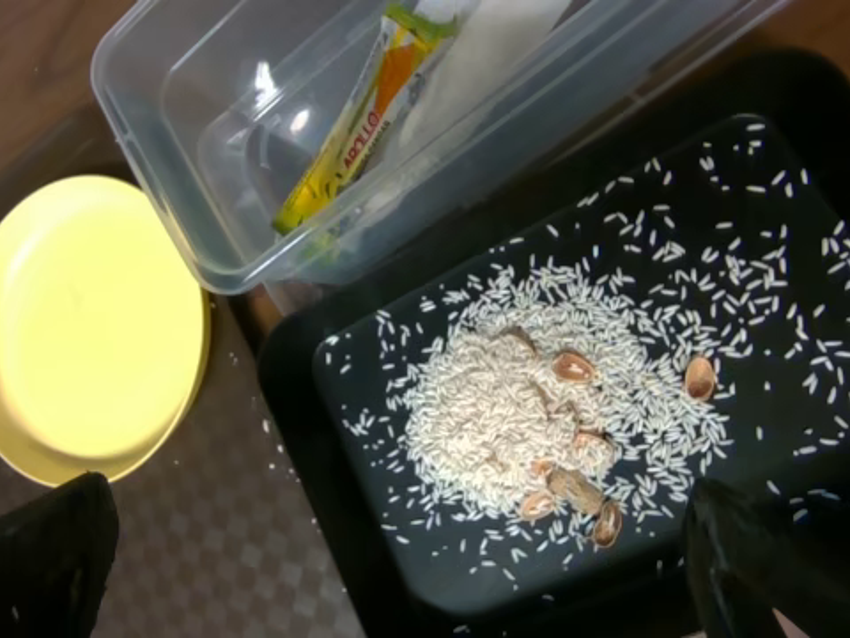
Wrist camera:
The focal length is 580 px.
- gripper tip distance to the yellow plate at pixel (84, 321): 32.6 cm
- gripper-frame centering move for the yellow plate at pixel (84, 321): 19.4 cm left and 8.0 cm down
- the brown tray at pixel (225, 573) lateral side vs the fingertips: Left
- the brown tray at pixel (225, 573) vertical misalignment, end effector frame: 19.0 cm down
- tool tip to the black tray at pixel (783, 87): 25.8 cm
